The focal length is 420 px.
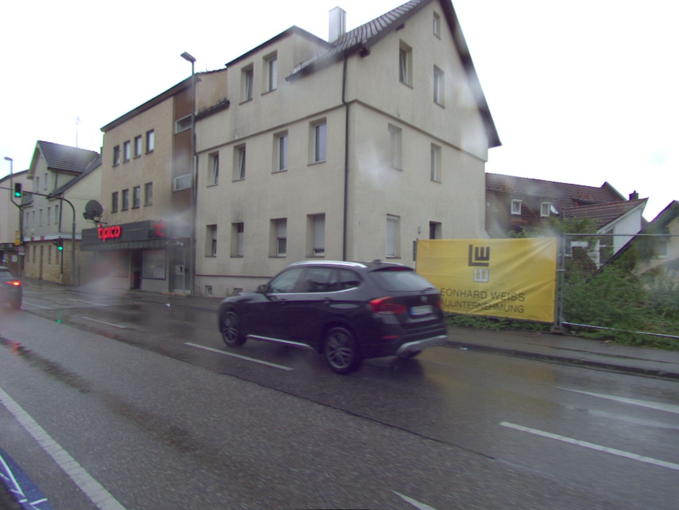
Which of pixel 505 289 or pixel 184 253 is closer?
pixel 505 289

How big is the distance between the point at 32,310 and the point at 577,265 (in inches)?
641

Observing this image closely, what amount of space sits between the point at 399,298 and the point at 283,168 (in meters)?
11.1

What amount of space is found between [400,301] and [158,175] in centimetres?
1947

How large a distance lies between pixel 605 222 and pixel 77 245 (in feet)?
123

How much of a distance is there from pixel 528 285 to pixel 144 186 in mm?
19993

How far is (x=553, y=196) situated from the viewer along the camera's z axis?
112 ft

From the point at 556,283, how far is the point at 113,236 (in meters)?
20.9

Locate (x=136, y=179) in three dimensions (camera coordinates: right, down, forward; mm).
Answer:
(-11090, -3997, 23075)

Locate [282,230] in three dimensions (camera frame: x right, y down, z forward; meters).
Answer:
(-1.99, -0.85, 14.94)

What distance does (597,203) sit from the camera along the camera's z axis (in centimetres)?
3311

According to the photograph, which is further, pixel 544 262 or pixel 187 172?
pixel 187 172

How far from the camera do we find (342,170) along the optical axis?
41.4 feet

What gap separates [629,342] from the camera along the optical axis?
783 cm

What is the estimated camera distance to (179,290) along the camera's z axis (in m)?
19.6

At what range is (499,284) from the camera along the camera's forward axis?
9.61m

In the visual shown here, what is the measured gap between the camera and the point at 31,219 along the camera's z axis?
121 feet

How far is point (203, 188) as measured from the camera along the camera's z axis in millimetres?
18083

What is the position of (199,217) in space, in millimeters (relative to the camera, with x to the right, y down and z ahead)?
(-6017, -1547, 18216)

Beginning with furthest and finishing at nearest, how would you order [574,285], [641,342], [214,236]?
[214,236] > [574,285] > [641,342]

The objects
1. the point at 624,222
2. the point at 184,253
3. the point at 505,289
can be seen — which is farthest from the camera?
the point at 624,222

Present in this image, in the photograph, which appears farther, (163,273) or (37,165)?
(37,165)

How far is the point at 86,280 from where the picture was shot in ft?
104
